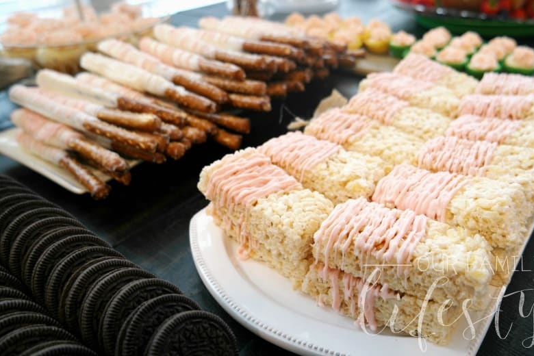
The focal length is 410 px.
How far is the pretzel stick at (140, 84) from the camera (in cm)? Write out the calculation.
Opposite edges: (80, 58), (216, 107)
Actual size ≈ 14.8 cm
Size in the image = sqrt((216 - 80)^2 + (107 - 58)^2) = 145 px
Depth = focal length * actual size / size in the image = 410 * 14.8 / 145 = 41.8 cm
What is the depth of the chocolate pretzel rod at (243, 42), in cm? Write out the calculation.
Opposite edges: (197, 35), (303, 56)
Actual size ≈ 14.2 cm
Size in the image = sqrt((303 - 197)^2 + (56 - 35)^2) = 108 px
Depth = focal length * actual size / size in the image = 410 * 14.2 / 108 = 53.9 cm
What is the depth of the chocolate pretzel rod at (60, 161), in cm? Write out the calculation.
Opposite edges: (17, 132), (108, 193)
Actual size ≈ 9.0 cm
Size in the image = sqrt((108 - 17)^2 + (193 - 132)^2) = 110 px
Depth = focal length * actual size / size in the image = 410 * 9.0 / 110 = 33.5 cm
